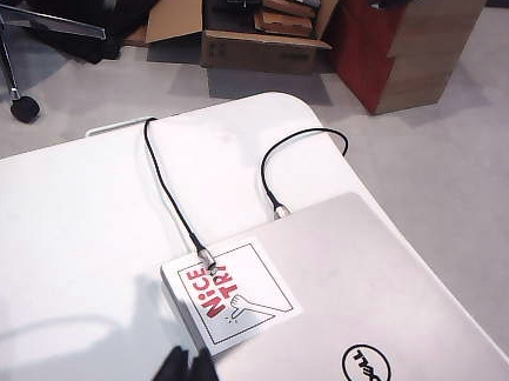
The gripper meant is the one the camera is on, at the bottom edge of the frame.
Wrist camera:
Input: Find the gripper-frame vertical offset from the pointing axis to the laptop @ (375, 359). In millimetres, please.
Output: down 290 mm
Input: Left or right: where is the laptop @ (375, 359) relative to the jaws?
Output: right
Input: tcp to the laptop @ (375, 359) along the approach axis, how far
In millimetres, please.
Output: ~235 mm
